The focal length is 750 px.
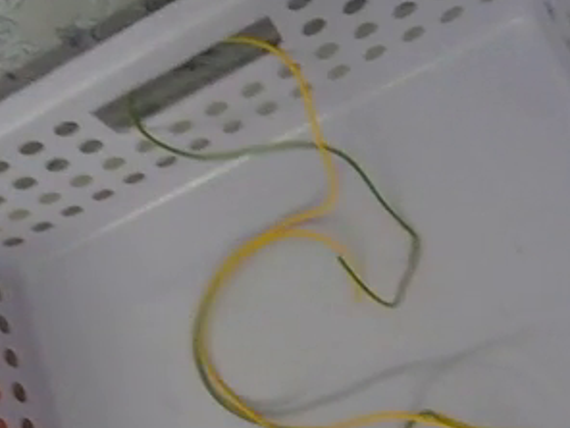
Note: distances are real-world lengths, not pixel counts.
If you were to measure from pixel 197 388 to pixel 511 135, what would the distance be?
0.149 metres

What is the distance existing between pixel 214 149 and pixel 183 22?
67mm

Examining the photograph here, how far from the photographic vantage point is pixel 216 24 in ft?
0.790

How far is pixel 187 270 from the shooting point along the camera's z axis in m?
0.298

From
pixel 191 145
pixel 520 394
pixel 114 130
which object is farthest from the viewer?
pixel 191 145

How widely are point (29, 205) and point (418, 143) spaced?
15.0 centimetres

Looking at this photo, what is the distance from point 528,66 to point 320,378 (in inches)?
5.34

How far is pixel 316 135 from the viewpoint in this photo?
29.4 cm

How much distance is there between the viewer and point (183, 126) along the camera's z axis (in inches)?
10.99

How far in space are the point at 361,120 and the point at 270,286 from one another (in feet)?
0.236

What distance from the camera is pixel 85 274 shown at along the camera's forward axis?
1.025 ft

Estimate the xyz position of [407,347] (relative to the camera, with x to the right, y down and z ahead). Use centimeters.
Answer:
(4.3, 4.7, 26.4)

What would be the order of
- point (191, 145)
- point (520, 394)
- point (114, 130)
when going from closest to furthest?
point (520, 394), point (114, 130), point (191, 145)

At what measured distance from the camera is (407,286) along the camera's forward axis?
0.886 feet

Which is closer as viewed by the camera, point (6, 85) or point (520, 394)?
point (520, 394)

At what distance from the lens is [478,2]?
27.3 cm

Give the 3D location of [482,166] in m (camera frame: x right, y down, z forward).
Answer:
(0.071, -0.017, 0.273)

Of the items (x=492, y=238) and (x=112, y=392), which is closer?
(x=492, y=238)

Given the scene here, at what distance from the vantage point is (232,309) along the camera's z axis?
0.288 metres

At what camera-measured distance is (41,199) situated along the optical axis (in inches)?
11.37

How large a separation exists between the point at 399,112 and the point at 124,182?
11.0 cm

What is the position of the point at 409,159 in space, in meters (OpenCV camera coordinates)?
(0.046, -0.020, 0.282)

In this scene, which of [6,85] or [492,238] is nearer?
[492,238]
